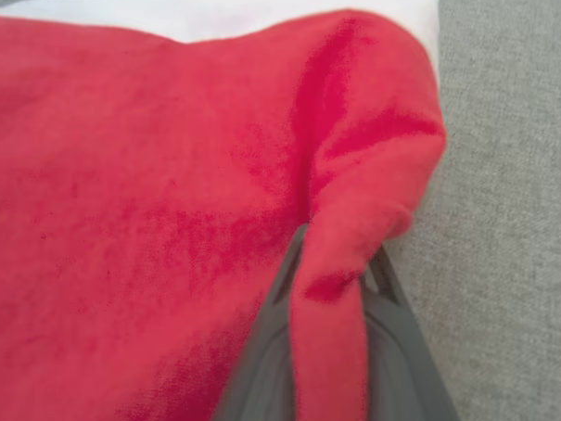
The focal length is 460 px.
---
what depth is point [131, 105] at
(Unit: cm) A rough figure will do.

I'd estimate 16 cm.

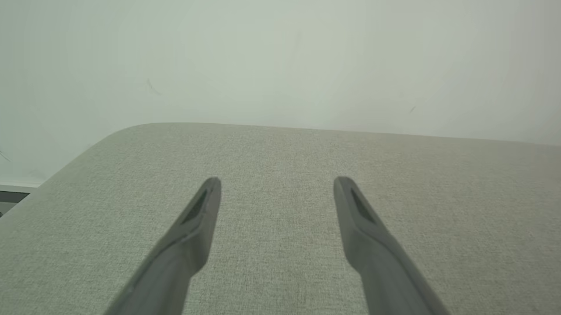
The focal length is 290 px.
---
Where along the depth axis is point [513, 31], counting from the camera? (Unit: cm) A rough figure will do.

Point [513, 31] sits about 58 cm away.

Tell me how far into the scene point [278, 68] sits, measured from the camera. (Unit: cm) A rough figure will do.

About 62 cm from the camera.

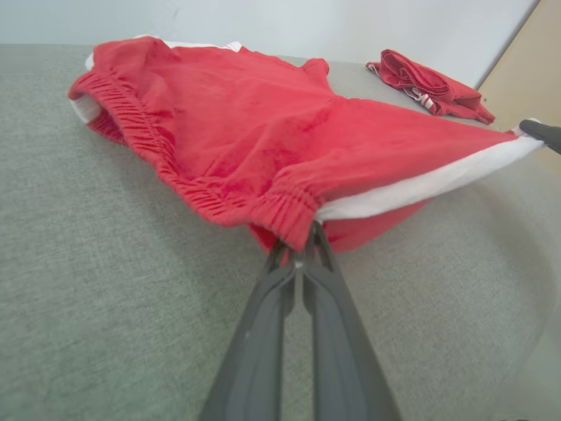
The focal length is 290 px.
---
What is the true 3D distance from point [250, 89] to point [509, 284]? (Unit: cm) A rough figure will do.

Around 29 cm, point to point.

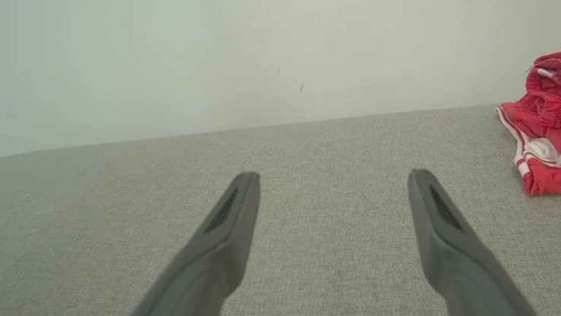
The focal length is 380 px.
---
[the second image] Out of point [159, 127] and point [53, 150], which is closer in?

Should be point [159, 127].

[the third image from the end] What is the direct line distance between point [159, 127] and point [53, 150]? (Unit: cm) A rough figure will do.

approx 45 cm

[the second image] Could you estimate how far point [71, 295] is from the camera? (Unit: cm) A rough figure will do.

I'd estimate 20 cm.

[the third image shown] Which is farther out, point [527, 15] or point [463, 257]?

Point [527, 15] is further away.

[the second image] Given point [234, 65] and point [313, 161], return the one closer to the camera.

Point [313, 161], I think.

